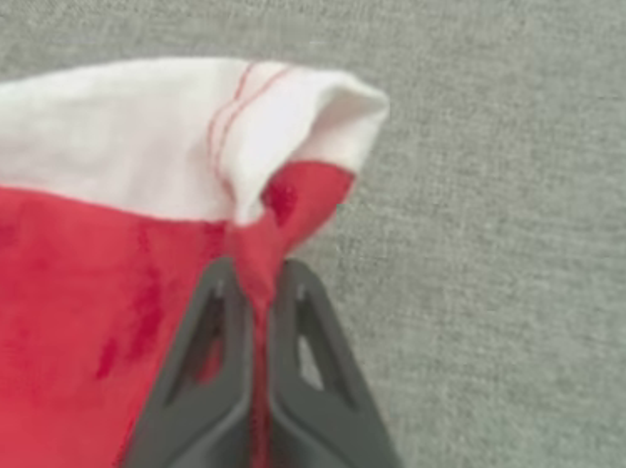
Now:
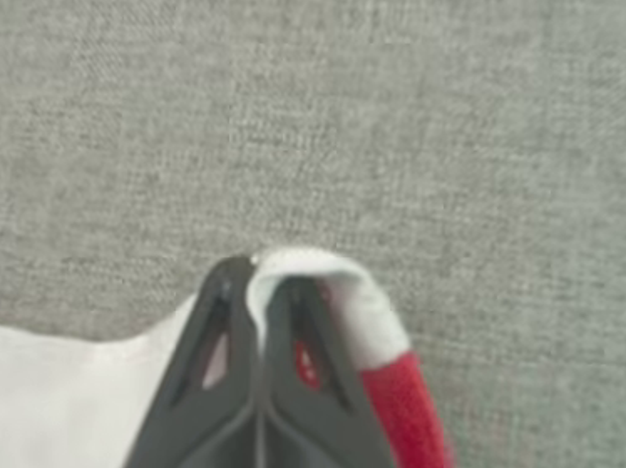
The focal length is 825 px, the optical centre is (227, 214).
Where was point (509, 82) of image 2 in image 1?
[394, 163]
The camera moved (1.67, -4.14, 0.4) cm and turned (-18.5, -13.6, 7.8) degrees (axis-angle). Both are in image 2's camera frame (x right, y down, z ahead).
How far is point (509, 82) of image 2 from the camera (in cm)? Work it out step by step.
In image 1: (394, 163)
Lens distortion: small
With the camera's turn undone = (394, 163) rotated by (18.5, 13.6, -7.8) degrees = (608, -180)
Parallax in y = -180 - 82 = -262 px
Pixels from centre = -180 - 214 = -394 px
Depth = (focal length * move down - pixels from centre * move ahead) / parallax = (825 * (-4.14) - (-394) * 0.4) / (-262) = (-3415.5 - (-157.6)) / (-262) = -3257.9 / (-262) = 12.4 cm
